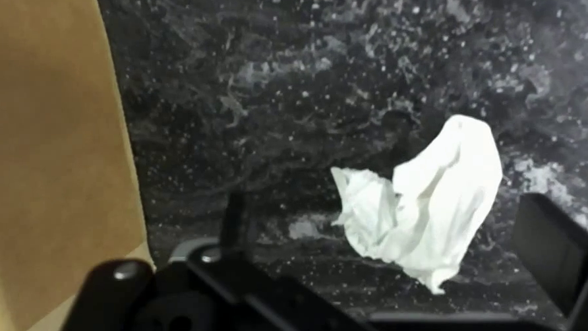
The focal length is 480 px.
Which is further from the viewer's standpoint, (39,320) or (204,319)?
(39,320)

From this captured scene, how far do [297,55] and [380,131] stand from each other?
4.5 centimetres

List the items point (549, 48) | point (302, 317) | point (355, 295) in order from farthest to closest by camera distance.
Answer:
point (355, 295), point (549, 48), point (302, 317)

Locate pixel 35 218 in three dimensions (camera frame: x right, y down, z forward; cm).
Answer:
(-9.3, 1.9, 17.4)

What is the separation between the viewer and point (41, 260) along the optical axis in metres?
0.18

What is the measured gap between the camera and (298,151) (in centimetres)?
20.7

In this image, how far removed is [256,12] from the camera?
0.19m

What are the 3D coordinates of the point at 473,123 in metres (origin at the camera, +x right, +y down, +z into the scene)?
(0.064, -0.015, 0.172)

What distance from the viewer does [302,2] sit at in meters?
0.19

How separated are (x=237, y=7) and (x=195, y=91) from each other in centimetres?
4.1

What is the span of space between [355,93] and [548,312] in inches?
4.81

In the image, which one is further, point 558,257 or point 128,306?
point 558,257

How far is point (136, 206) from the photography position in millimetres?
230

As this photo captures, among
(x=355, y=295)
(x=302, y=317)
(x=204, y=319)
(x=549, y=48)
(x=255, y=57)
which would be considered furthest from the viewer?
(x=355, y=295)

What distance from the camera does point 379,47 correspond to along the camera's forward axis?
18.6 centimetres

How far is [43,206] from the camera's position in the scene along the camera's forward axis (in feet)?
0.58

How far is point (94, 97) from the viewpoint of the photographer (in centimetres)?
20.3

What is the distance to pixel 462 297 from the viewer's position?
0.21 m

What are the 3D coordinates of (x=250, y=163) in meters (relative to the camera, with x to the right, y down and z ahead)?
(-0.020, -0.001, 0.215)

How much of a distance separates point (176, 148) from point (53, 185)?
0.06 metres

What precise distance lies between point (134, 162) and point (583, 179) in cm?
19.0

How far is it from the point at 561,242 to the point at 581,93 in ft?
0.23
